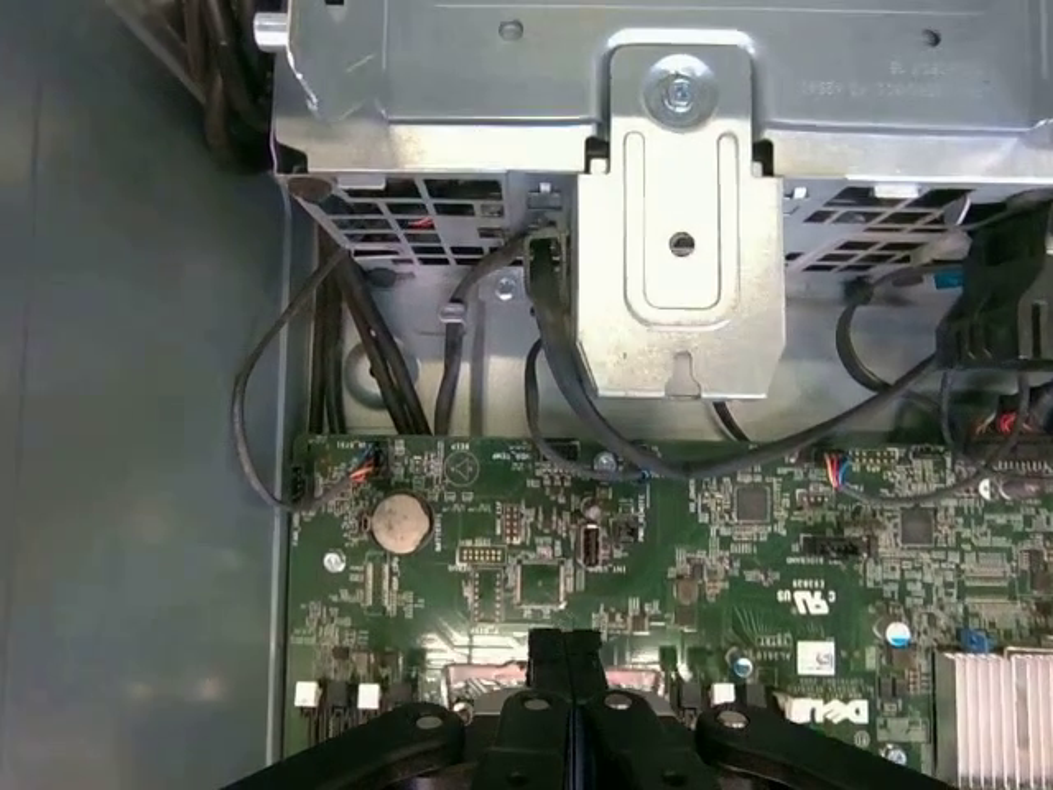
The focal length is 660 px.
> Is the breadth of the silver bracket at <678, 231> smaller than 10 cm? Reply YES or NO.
YES
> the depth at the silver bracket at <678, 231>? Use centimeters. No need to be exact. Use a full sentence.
The silver bracket at <678, 231> lies at roughly 15 cm from the camera.
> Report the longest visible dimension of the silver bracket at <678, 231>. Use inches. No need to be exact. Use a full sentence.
End to end, the silver bracket at <678, 231> spans about 3 in.
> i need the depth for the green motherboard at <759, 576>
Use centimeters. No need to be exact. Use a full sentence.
The green motherboard at <759, 576> appears at a camera distance of 23 cm.
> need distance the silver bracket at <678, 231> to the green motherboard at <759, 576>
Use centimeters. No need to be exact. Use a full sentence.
A straight line from the silver bracket at <678, 231> to the green motherboard at <759, 576> would be 13 cm long.
